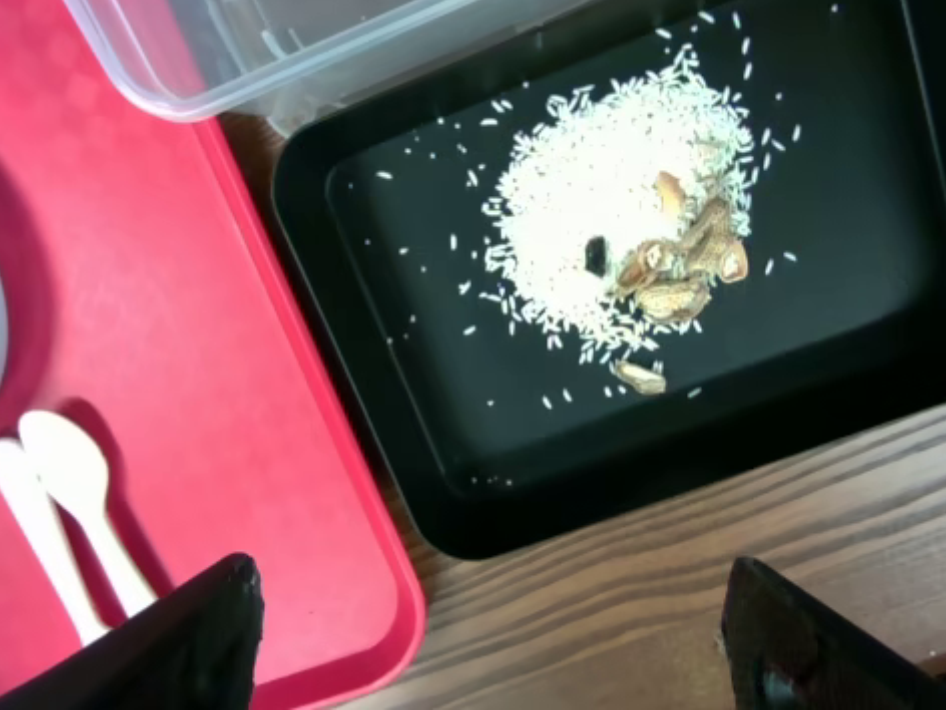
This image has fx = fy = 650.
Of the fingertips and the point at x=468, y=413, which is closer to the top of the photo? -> The point at x=468, y=413.
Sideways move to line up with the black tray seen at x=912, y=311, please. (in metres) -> 0.184 metres to the right.
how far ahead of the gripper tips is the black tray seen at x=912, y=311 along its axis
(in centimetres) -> 19.4 centimetres.
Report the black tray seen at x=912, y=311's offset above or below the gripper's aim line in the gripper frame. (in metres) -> 0.032 metres down.
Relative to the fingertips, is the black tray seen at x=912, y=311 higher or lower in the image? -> Higher.
